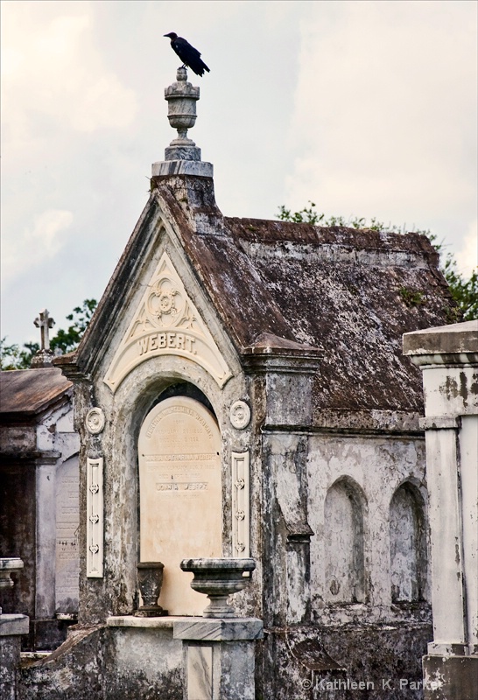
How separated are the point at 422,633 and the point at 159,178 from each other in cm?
614

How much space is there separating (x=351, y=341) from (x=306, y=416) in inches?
73.1

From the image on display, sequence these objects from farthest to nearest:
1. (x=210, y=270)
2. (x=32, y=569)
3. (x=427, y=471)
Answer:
(x=32, y=569) > (x=210, y=270) > (x=427, y=471)

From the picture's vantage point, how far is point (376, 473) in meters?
21.1

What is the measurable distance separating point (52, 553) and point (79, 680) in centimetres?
541

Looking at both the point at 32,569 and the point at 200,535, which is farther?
the point at 32,569

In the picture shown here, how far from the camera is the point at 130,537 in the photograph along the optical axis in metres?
21.6

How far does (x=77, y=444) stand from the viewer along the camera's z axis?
27062 millimetres

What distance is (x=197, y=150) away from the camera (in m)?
21.9

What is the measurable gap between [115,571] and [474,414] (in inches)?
233

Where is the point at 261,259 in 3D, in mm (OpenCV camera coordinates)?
(266, -1081, 21938)

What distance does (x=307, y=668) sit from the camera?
19719 millimetres

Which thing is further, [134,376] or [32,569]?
[32,569]

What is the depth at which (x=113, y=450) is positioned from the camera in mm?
21719

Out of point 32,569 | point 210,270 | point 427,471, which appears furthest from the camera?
point 32,569

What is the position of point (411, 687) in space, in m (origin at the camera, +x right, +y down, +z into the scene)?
(1.97, 3.85, 20.97)

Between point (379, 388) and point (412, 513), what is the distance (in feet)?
5.03

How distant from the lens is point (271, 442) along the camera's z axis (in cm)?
2016

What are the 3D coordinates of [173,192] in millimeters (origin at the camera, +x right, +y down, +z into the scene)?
(-764, -1840, 21531)

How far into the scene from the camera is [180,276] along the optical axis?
69.2ft

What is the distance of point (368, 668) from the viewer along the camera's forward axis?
20.6 meters

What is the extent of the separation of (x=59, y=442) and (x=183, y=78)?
7.03 metres
